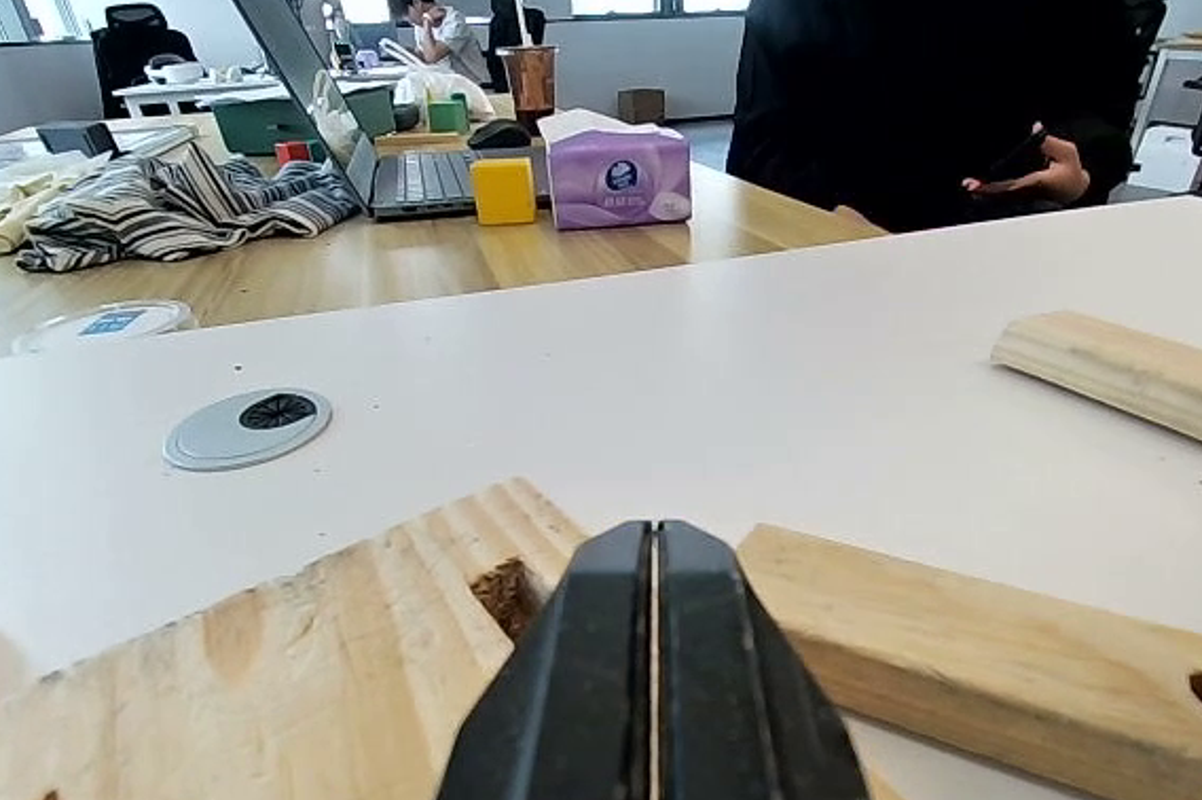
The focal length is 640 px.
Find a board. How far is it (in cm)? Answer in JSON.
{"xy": [1067, 693], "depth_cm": 12.3}
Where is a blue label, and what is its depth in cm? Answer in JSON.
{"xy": [106, 324], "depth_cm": 37.2}
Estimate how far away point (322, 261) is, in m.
0.503
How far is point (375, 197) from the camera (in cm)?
63.2
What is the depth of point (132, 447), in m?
0.243
